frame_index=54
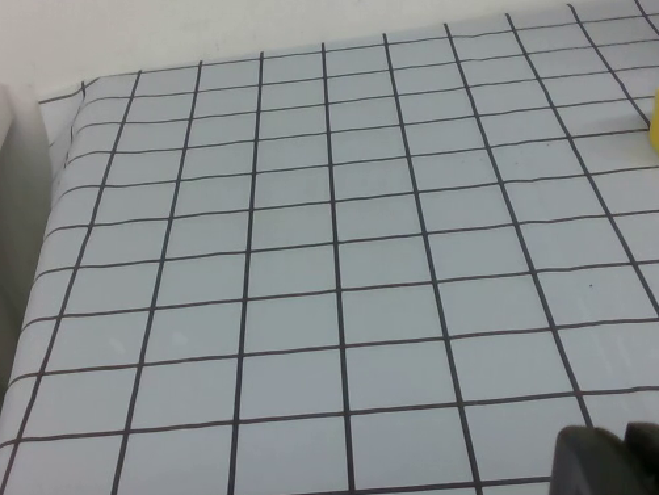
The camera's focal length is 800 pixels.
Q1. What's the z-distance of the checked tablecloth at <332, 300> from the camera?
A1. ~38.9 cm

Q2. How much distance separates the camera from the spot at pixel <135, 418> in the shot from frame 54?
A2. ~34.1 cm

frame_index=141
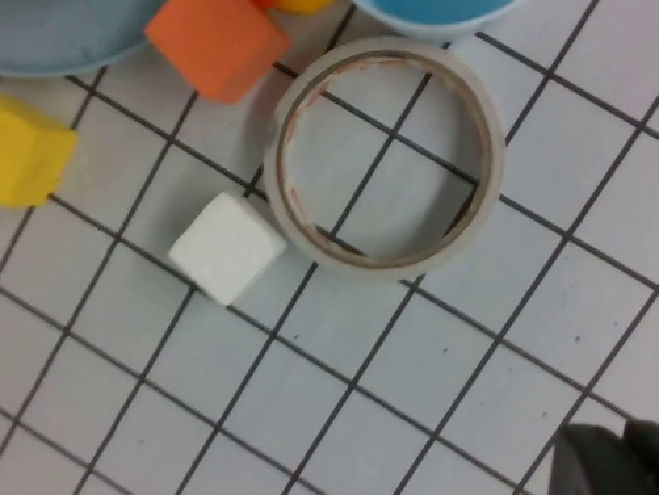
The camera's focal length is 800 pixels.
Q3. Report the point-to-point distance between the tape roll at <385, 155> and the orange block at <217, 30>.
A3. ~8.2 cm

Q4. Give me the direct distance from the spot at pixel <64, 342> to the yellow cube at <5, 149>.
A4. ~9.0 cm

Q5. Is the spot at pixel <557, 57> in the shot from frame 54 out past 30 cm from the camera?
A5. yes

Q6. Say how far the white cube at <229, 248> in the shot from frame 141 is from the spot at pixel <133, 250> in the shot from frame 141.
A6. ~5.8 cm

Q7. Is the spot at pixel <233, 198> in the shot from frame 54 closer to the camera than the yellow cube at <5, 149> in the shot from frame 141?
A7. no

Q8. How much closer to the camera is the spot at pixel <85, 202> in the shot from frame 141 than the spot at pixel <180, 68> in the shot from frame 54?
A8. 26.4 cm

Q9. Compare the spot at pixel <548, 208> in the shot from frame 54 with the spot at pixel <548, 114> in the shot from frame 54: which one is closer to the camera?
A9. the spot at pixel <548, 208> in the shot from frame 54

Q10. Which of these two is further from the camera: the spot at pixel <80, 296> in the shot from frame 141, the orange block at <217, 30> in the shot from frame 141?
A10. the spot at pixel <80, 296> in the shot from frame 141

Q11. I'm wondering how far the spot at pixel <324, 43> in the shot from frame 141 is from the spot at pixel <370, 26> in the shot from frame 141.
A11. ~2.0 cm

